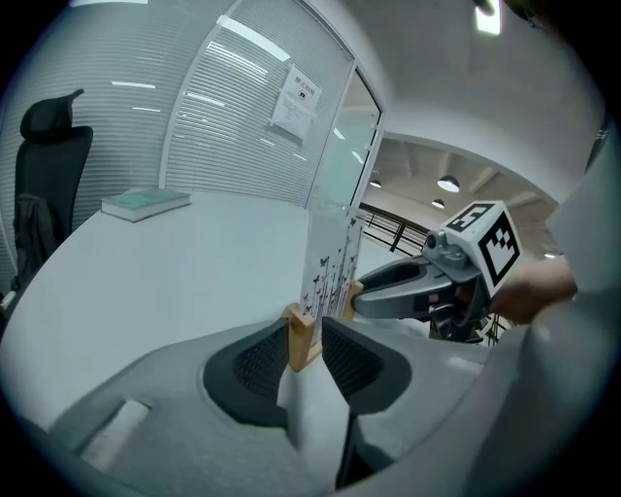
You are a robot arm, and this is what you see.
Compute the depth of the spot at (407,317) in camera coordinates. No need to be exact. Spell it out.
twelve centimetres

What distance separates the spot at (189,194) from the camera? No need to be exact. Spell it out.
forty-two centimetres

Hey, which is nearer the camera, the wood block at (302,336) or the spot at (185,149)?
the wood block at (302,336)

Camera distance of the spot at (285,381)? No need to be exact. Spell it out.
ten centimetres

